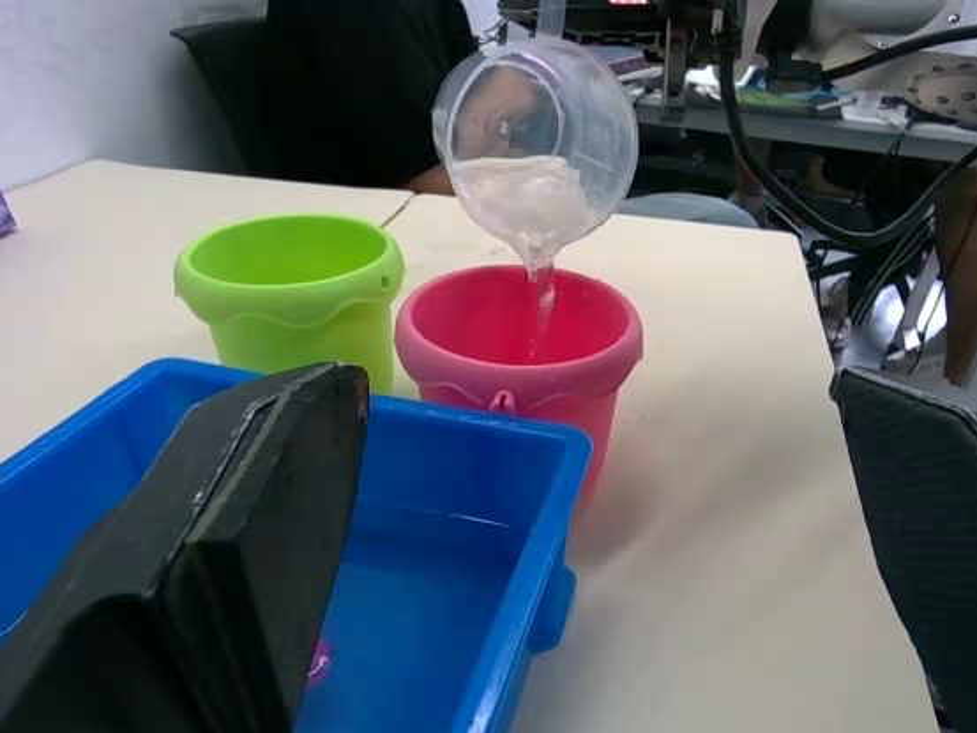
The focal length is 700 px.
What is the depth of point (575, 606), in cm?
28.7
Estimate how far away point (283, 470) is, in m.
0.066
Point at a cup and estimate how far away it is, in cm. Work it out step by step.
Position in the image: (492, 327)
Edges: (424, 285), (616, 405)
Span in pixels = √((616 - 424)² + (405 - 285)²) = 226 px
Real span ≈ 10.6 cm
Depth = focal length × real span / span in pixels = 700 × 10.6 / 226 = 32.8 cm
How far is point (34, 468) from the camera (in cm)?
23.8
